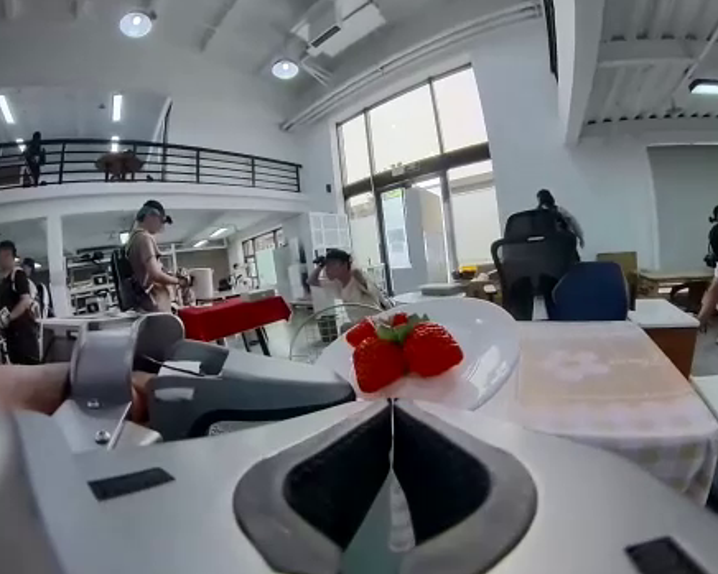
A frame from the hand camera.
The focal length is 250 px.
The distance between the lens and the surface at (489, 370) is 124 mm.
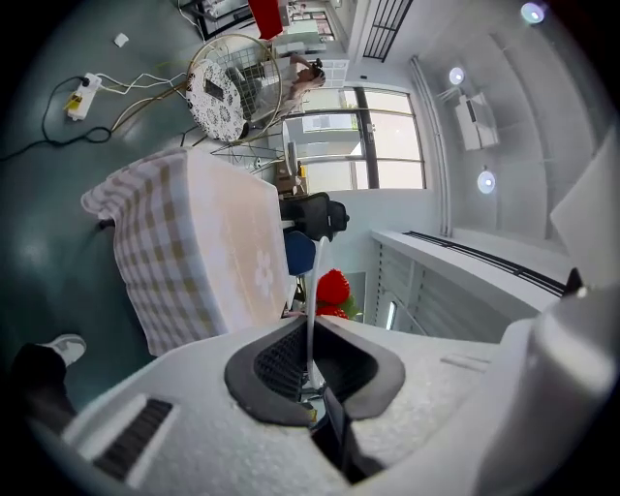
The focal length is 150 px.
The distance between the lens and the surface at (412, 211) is 3704 mm.
